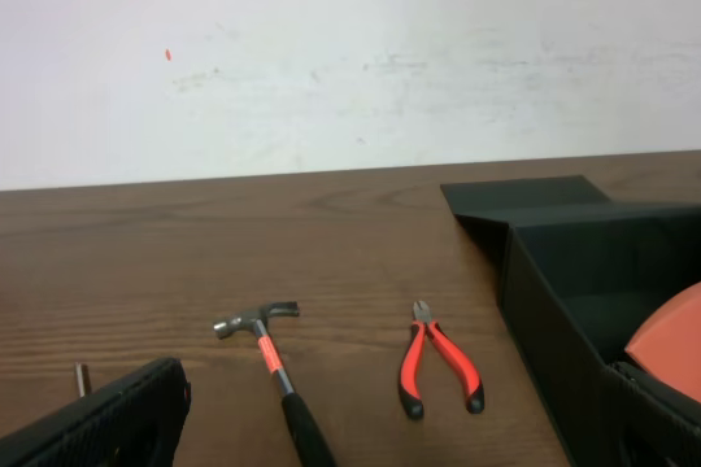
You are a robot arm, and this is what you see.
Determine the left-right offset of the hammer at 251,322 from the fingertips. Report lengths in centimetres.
11.6 centimetres to the left to line up with the hammer at 251,322.
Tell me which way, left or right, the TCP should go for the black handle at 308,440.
That's left.
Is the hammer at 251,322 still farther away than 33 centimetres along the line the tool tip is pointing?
No.
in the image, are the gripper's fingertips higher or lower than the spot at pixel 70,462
In the image, the gripper's fingertips appear higher than the spot at pixel 70,462.
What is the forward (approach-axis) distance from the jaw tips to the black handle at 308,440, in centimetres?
Still 10.1 centimetres.
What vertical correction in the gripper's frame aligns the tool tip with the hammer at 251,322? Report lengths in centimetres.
The TCP, moving up or down in the gripper's frame to center on the hammer at 251,322, needs to go 14.2 centimetres down.
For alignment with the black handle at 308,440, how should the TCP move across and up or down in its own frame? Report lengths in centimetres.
The alignment correction needed for the black handle at 308,440 in the tool frame is 5.1 centimetres to the left and 14.9 centimetres down.
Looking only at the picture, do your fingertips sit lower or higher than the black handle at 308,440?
In the picture, the fingertips appear higher than the black handle at 308,440.
